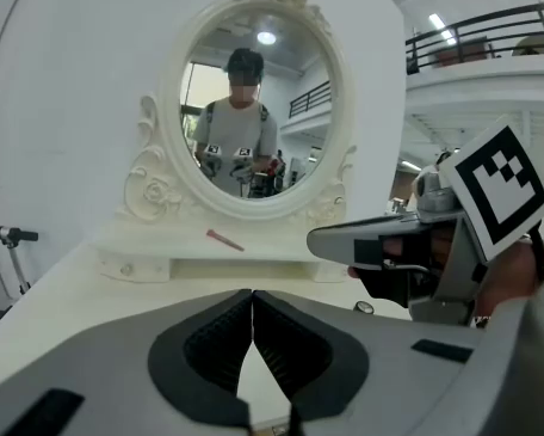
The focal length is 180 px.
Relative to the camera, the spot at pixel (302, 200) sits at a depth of 51.5 cm.
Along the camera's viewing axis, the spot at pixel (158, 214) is 39.7 cm out.
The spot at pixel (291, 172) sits 51.1 cm from the camera.
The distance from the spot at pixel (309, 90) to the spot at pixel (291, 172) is 25.7 cm.
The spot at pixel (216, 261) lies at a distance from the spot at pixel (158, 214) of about 20.5 cm.
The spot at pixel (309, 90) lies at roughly 45.8 cm from the camera.
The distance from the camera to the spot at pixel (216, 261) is 49.1 cm.
